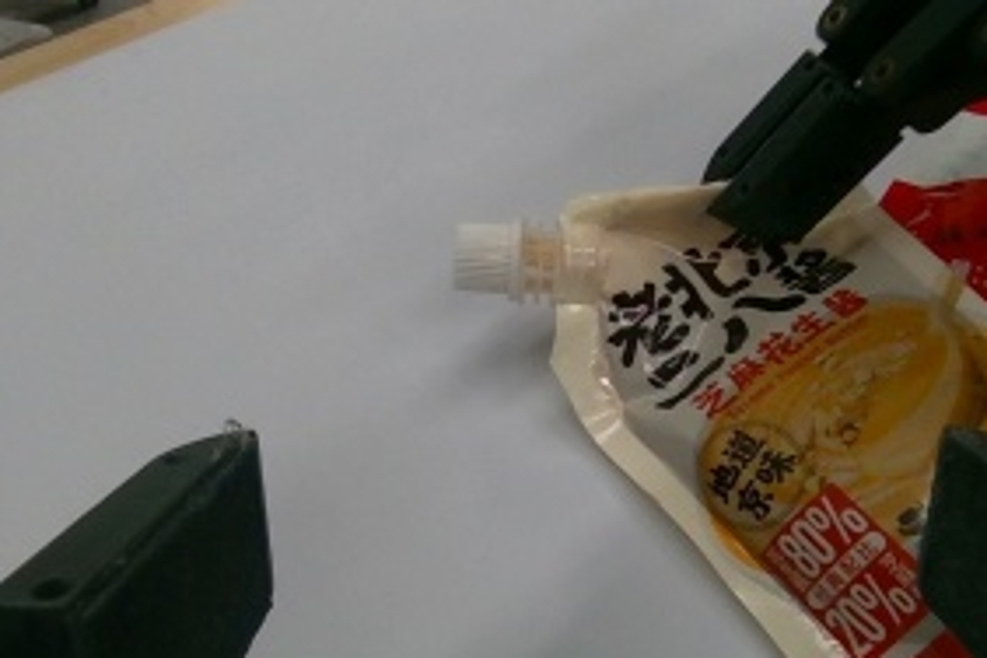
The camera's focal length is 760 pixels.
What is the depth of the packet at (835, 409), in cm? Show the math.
True size: about 9.1 cm
Endpoints: (689, 537), (972, 292)
Size in pixels = sqrt((972 - 689)^2 + (537 - 292)^2) = 374 px
Depth = focal length * true size / size in pixels = 760 * 9.1 / 374 = 18.5 cm
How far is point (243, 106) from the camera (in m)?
0.307
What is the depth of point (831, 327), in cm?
18.2
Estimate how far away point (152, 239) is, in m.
0.257
